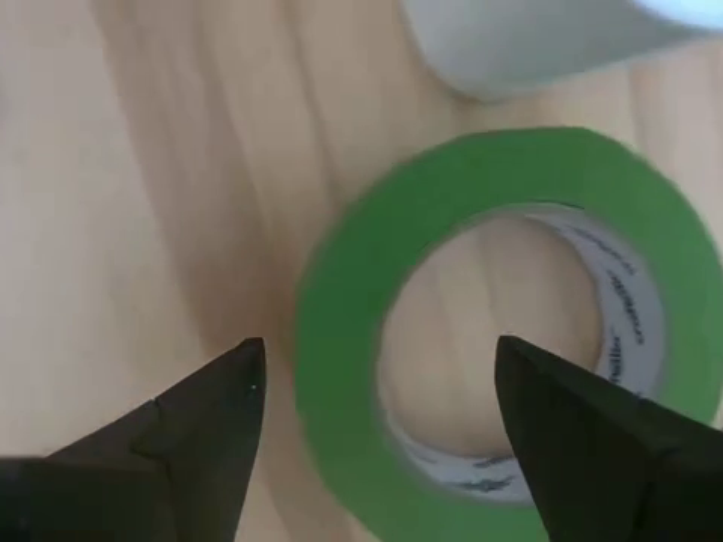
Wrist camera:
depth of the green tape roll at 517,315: 15.4 cm
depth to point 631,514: 6.6 cm
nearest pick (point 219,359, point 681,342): point 219,359
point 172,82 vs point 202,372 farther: point 172,82
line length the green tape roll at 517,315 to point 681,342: 4.3 cm
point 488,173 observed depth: 12.0 cm
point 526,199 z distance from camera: 12.3 cm
